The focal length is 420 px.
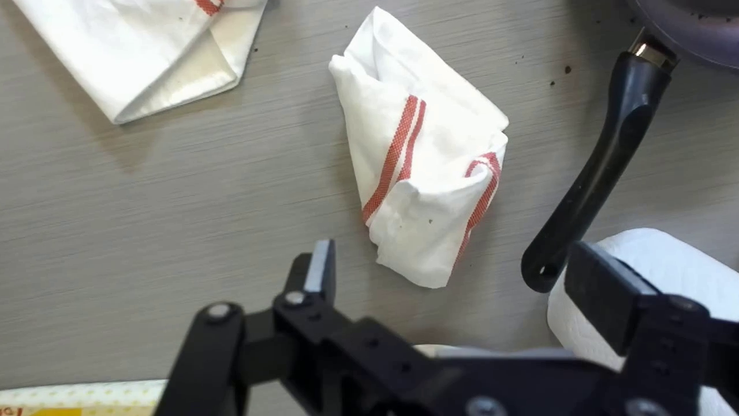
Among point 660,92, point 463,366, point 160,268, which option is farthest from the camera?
point 160,268

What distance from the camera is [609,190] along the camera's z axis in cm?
29.1

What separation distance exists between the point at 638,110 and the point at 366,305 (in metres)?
0.28

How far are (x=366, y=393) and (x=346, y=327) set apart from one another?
0.052 ft

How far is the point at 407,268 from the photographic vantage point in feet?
1.17

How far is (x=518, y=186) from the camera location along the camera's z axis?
379 mm

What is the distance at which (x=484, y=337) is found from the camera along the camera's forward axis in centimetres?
43.7

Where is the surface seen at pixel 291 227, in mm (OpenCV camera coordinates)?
(-72, 17, 389)

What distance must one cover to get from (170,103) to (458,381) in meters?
0.34

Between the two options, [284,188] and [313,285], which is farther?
[284,188]

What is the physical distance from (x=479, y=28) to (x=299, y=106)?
0.512ft

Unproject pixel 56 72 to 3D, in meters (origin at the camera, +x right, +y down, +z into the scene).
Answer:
(-0.249, -0.109, 0.337)

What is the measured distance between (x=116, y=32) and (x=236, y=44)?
0.288 ft

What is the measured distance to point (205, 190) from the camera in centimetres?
37.5

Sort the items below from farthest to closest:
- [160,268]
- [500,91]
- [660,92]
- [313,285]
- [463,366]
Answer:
[160,268] → [500,91] → [660,92] → [313,285] → [463,366]

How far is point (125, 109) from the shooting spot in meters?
0.34

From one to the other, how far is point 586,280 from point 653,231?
307 millimetres

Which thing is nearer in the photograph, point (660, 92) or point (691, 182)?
point (660, 92)

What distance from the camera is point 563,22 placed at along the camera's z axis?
332 mm

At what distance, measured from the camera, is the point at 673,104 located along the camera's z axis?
0.36 m

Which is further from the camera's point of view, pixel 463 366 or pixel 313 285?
pixel 313 285

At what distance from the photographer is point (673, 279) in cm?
32.6

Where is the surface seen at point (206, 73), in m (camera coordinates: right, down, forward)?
(-0.129, -0.108, 0.336)
